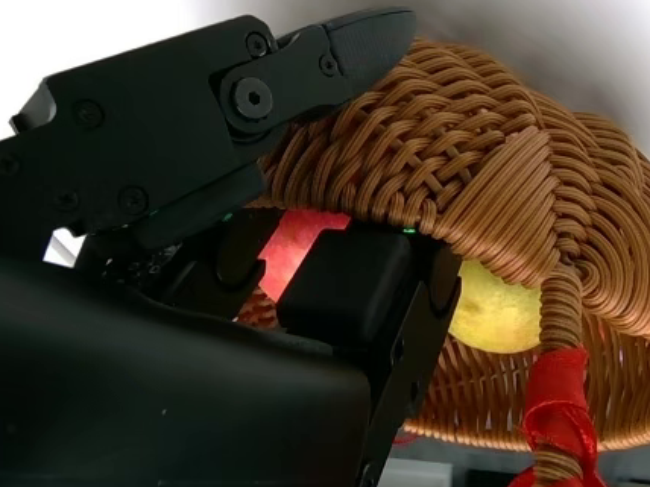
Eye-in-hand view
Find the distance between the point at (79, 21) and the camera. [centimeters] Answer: Roughly 24.3 centimeters
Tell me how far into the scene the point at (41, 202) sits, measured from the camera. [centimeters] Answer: Roughly 7.1 centimeters
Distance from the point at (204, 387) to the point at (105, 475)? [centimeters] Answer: Roughly 1.3 centimeters
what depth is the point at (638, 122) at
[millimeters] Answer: Roughly 229 millimeters
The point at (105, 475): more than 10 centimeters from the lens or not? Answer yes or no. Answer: No
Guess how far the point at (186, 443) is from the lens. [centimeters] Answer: Roughly 7.0 centimeters
